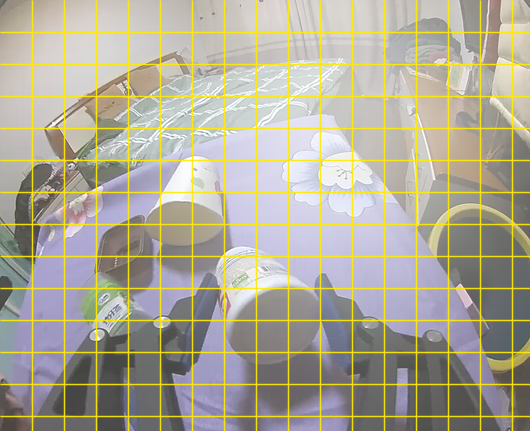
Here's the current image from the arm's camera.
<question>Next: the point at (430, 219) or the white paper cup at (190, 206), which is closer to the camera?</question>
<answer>white paper cup at (190, 206)</answer>
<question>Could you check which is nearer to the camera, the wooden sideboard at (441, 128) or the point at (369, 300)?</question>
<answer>point at (369, 300)</answer>
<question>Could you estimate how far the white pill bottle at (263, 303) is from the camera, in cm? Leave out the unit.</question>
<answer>8.7</answer>
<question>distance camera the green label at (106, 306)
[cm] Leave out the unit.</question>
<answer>13.3</answer>
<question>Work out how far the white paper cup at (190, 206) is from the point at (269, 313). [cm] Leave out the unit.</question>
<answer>13.2</answer>
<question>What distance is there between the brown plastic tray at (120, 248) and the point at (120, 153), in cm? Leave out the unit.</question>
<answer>111.0</answer>
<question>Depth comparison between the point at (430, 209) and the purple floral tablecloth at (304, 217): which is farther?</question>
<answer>point at (430, 209)</answer>
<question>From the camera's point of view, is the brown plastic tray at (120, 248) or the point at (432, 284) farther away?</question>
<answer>brown plastic tray at (120, 248)</answer>
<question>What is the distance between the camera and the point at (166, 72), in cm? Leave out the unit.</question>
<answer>225.1</answer>
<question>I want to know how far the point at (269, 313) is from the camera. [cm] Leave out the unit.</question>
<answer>8.8</answer>
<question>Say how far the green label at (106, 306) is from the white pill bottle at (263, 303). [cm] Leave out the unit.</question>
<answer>13.4</answer>
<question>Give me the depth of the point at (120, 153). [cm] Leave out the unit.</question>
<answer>106.6</answer>
